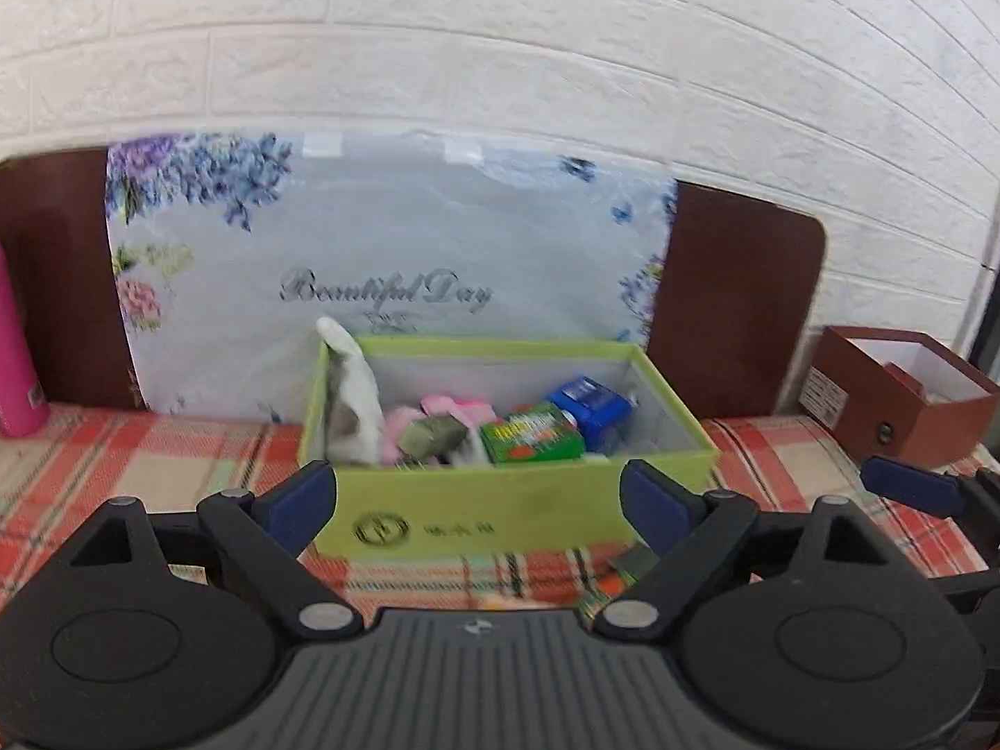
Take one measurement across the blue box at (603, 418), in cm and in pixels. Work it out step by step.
Actual size ≈ 6.9 cm
Endpoints: (574, 380), (621, 441)
Size in pixels = √((621 − 574)² + (441 − 380)²) = 77 px
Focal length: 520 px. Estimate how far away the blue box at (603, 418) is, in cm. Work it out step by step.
Depth = focal length × actual size / size in pixels = 520 × 6.9 / 77 = 46.6 cm
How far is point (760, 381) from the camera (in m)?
0.522
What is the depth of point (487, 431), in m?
0.386
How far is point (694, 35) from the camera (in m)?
0.370
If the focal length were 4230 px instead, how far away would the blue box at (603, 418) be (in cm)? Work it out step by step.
Depth = focal length × actual size / size in pixels = 4230 × 6.9 / 77 = 379.1 cm
